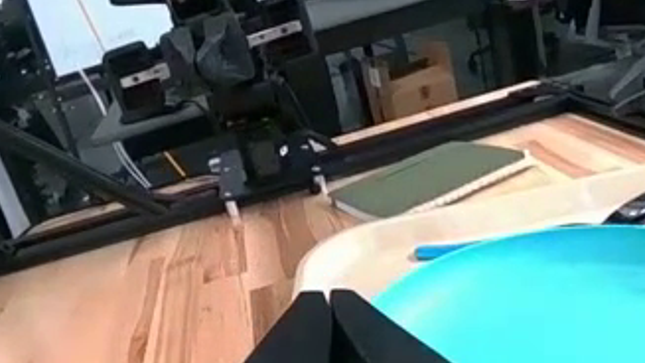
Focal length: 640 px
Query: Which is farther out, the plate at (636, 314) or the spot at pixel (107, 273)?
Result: It's the spot at pixel (107, 273).
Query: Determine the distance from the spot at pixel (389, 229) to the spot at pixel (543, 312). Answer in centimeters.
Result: About 18.3 cm apart.
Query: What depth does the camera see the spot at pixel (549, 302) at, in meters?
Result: It's 0.393 m away.
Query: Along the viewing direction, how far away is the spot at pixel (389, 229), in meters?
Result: It's 0.551 m away.
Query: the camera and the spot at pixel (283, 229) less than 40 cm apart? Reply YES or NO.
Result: NO
